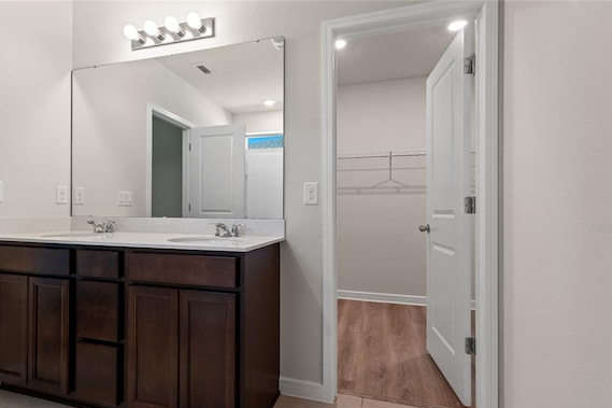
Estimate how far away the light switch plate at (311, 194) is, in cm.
172.9
